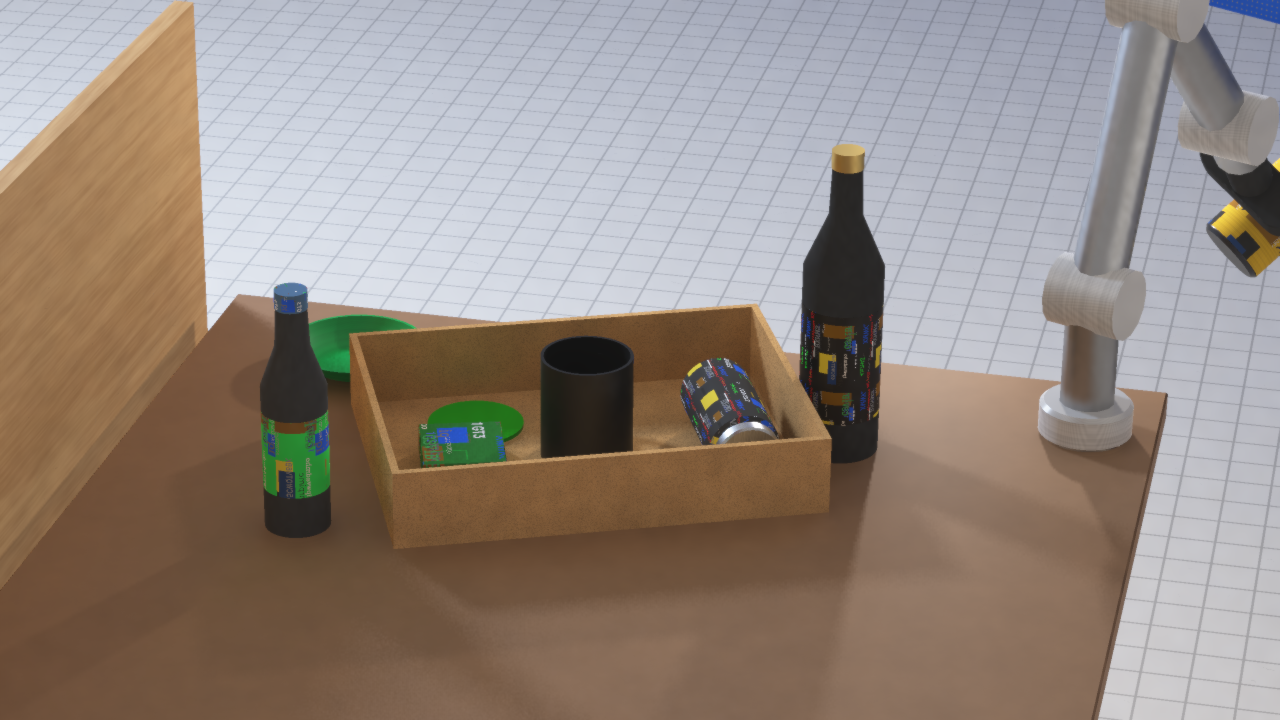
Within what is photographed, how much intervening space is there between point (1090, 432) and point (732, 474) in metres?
0.369

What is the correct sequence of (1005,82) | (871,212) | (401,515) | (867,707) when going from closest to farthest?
(867,707) → (401,515) → (871,212) → (1005,82)

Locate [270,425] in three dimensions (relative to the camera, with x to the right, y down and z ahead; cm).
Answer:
(-32.7, 5.8, 324.6)

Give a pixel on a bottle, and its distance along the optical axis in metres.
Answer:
[844,316], 3.367 metres

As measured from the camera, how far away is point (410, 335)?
351.0 centimetres

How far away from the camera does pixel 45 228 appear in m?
3.317

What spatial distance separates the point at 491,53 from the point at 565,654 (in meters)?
3.184

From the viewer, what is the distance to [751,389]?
343.1cm

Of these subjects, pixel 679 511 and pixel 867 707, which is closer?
pixel 867 707

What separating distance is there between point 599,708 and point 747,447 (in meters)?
0.368

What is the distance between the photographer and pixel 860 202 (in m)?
3.350

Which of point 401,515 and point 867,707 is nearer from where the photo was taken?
point 867,707

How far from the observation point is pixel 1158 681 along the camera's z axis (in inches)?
169.88

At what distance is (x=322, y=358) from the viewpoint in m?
3.618

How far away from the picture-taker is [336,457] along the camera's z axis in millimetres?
3432

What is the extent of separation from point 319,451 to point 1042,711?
0.693m

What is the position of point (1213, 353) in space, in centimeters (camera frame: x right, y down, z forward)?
(80.5, -0.9, 514.0)

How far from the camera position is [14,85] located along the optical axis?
6.029 meters
